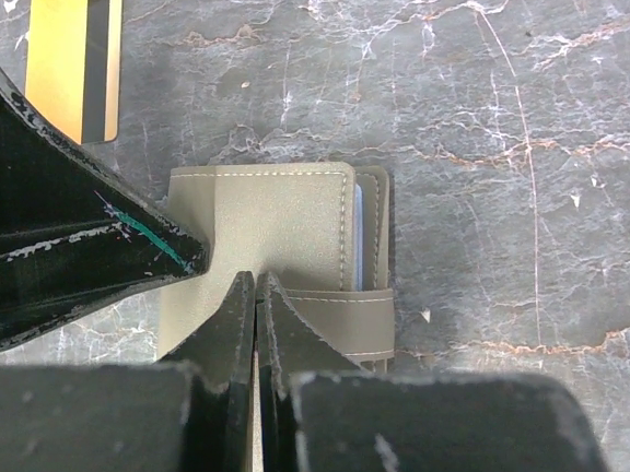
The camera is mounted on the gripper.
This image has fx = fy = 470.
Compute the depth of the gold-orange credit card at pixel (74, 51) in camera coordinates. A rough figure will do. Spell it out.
two hundred six millimetres

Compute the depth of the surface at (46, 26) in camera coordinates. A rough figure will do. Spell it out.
two hundred twelve millimetres

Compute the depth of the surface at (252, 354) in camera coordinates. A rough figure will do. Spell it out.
eighty-eight millimetres

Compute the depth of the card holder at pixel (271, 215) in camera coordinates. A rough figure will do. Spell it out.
one hundred fifty millimetres

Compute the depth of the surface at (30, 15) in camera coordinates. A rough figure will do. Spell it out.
two hundred fifteen millimetres

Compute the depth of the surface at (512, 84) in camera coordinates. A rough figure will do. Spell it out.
one hundred sixty-one millimetres

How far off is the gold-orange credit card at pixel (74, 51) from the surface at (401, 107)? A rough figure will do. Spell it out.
one hundred fifty-one millimetres

